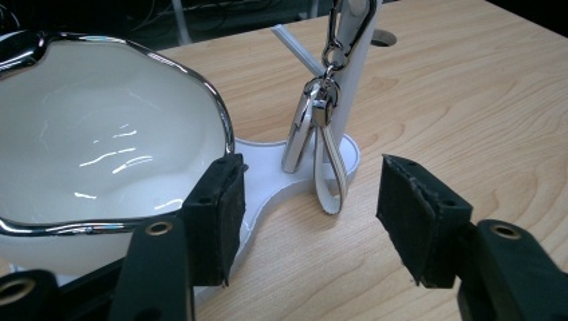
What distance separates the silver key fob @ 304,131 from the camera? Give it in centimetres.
The camera is separated from the silver key fob @ 304,131 by 19.2 centimeters.
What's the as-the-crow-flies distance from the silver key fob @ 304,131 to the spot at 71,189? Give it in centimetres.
Straight-line distance, the silver key fob @ 304,131 to the spot at 71,189: 15.3 centimeters.
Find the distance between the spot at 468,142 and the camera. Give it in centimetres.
The camera depth at the spot at 468,142 is 27.9 centimeters.
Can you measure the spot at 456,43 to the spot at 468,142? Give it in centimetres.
The spot at 468,142 lies at a distance from the spot at 456,43 of about 19.9 centimeters.
